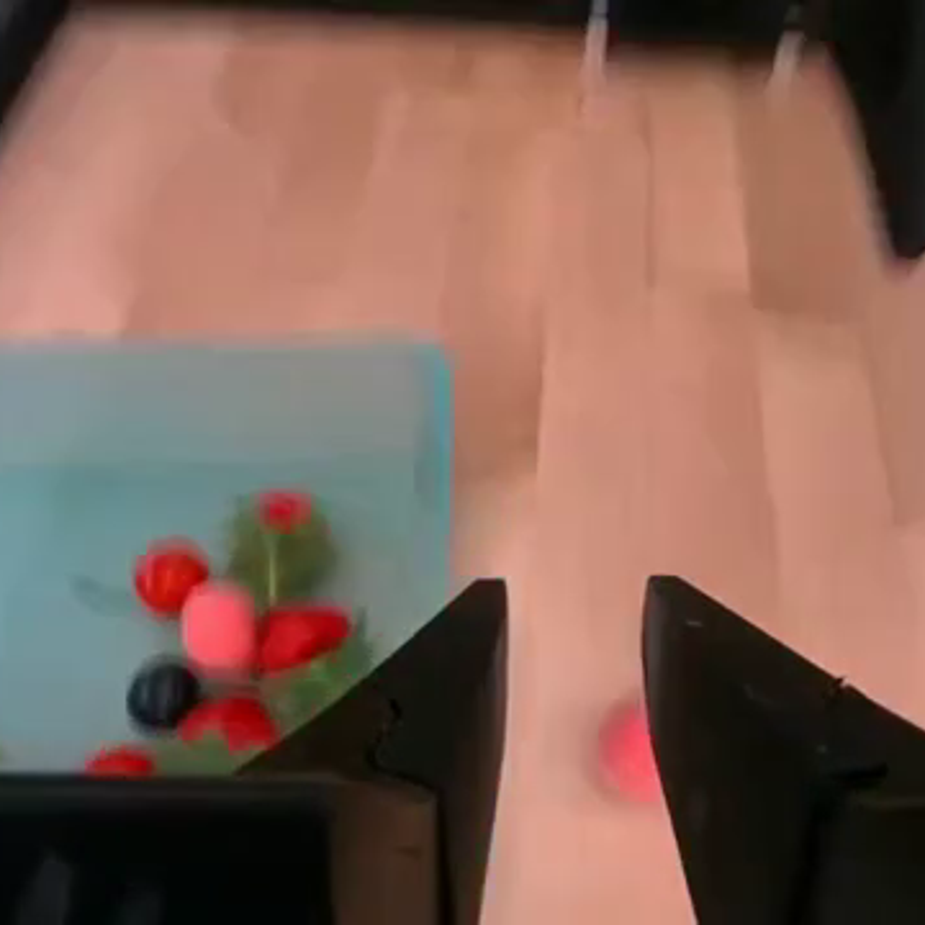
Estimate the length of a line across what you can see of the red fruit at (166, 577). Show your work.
True size ≈ 2.5 cm
Edges: (143, 601), (196, 548)
Size in the image = √((196 − 143)² + (601 − 548)²) = 75 px
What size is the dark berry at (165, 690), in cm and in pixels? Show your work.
True size ≈ 2.3 cm
Edges: (135, 721), (188, 668)
Size in the image = √((188 − 135)² + (721 − 668)²) = 75 px
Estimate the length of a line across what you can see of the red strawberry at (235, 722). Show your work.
True size ≈ 2.8 cm
Edges: (183, 722), (271, 722)
Size in the image = 271 − 183 = 88 px
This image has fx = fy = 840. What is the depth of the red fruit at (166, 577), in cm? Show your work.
Distance = focal length × true size / size in the image = 840 × 2.5 / 75 = 28.0 cm
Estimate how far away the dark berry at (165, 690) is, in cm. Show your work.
Distance = focal length × true size / size in the image = 840 × 2.3 / 75 = 25.8 cm
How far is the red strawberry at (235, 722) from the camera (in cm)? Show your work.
Distance = focal length × true size / size in the image = 840 × 2.8 / 88 = 26.7 cm
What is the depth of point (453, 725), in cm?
6.6
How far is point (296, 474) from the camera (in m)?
0.333
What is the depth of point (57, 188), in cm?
42.0
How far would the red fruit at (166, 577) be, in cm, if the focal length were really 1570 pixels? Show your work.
Distance = focal length × true size / size in the image = 1570 × 2.5 / 75 = 52.3 cm
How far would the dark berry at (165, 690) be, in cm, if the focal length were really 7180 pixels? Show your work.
Distance = focal length × true size / size in the image = 7180 × 2.3 / 75 = 220.2 cm
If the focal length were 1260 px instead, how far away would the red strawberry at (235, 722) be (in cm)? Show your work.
Distance = focal length × true size / size in the image = 1260 × 2.8 / 88 = 40.1 cm
